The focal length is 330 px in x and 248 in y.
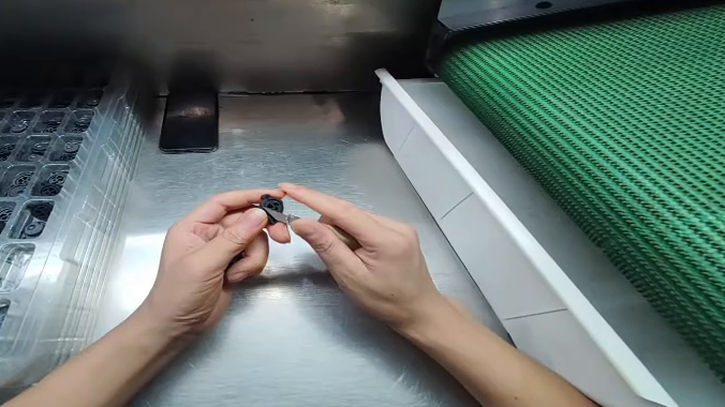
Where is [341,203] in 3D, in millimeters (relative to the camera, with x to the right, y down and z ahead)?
(-15, 0, 258)

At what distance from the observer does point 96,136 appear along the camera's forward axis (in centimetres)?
29.1

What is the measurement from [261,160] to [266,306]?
223mm

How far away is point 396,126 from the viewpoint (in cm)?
44.3

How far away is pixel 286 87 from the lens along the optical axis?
0.511 m

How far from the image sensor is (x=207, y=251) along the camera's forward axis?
0.219m

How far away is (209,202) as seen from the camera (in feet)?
0.806

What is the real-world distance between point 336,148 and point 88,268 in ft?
1.141

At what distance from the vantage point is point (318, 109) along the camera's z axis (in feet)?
1.692

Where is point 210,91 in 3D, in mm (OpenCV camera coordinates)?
(-237, -240, 475)

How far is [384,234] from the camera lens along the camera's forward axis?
260mm

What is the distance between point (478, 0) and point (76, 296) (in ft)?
1.865

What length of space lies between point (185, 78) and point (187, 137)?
0.163 meters

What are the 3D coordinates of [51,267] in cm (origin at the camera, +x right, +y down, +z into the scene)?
(-23.5, 7.2, 21.6)

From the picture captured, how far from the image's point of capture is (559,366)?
1.072ft

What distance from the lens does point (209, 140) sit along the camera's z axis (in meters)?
0.421
